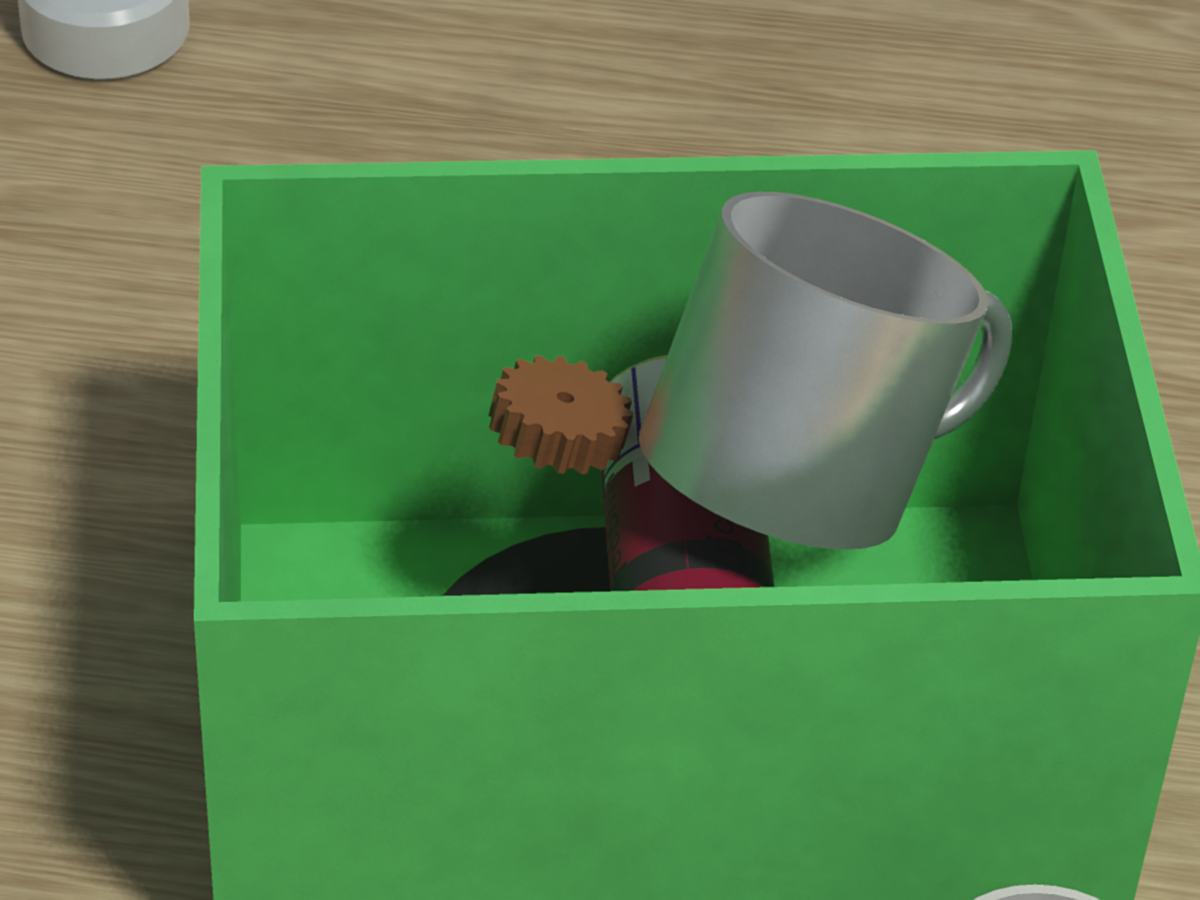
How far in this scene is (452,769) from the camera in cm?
105.8

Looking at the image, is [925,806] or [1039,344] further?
[1039,344]

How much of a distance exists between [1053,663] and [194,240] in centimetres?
46.3

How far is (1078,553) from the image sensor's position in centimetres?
117.2

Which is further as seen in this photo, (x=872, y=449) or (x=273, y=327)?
(x=273, y=327)

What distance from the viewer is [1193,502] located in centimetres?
128.5

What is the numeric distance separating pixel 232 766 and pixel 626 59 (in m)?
0.495

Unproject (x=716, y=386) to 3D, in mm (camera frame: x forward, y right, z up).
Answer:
(1056, 36, 19)

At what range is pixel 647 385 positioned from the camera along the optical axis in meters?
1.144

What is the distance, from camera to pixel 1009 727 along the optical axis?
1.063m

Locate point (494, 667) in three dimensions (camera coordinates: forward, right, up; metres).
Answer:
(1.025, -0.031, -0.065)

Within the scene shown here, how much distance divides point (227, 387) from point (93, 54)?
1.067 feet

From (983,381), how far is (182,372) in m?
0.339

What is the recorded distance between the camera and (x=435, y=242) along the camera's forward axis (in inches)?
45.74

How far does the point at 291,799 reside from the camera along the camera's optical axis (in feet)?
3.489

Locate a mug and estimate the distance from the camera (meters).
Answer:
[818, 370], 1.040 meters

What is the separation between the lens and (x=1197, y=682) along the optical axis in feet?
4.014

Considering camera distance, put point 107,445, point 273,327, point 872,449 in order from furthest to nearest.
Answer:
1. point 107,445
2. point 273,327
3. point 872,449
